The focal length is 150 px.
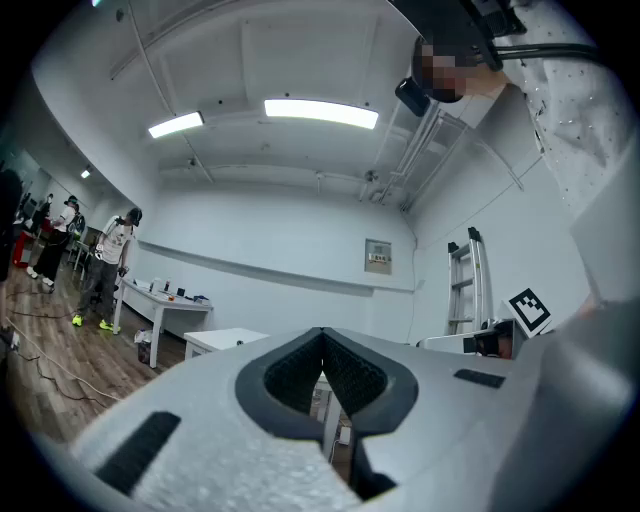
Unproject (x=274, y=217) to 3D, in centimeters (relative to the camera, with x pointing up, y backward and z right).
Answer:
(64.8, -252.8, -80.7)

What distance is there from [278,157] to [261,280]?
220.7cm

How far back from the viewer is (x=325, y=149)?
2.21 meters

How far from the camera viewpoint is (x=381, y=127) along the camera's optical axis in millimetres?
1721

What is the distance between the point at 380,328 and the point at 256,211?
9.424 feet

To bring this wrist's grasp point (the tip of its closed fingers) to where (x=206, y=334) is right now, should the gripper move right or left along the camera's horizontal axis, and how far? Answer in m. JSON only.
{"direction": "left", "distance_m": 0.676}

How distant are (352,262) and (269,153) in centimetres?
242.9

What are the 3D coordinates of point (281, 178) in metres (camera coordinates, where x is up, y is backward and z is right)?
(1.466, -2.679, -0.756)

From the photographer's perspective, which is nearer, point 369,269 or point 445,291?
point 445,291

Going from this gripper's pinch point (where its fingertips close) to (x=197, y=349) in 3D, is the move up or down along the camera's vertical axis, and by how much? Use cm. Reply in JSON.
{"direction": "down", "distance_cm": 43.1}

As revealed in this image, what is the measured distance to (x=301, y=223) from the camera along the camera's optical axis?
2.52m

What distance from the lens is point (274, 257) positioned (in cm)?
227.8

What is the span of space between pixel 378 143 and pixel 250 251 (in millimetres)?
2655

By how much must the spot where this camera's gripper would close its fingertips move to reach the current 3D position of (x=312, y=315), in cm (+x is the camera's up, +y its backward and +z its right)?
(-85.7, -204.9, -13.3)

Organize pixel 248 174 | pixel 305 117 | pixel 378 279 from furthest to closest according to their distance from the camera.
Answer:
pixel 248 174
pixel 378 279
pixel 305 117

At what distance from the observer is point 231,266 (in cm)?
232.4

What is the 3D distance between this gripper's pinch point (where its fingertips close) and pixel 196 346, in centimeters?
88.6

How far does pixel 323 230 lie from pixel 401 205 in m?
1.69

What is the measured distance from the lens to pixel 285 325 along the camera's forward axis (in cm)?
208.5

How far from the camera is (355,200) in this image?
9.112ft

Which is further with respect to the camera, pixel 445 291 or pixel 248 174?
pixel 248 174

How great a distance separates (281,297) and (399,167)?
2.76 m

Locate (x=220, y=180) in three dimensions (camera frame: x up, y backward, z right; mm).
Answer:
(1641, -2786, -2216)

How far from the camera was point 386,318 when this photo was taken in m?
2.17

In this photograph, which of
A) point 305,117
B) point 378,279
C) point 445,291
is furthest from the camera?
point 378,279

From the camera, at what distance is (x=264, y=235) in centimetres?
239.5

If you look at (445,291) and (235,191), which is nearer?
(445,291)
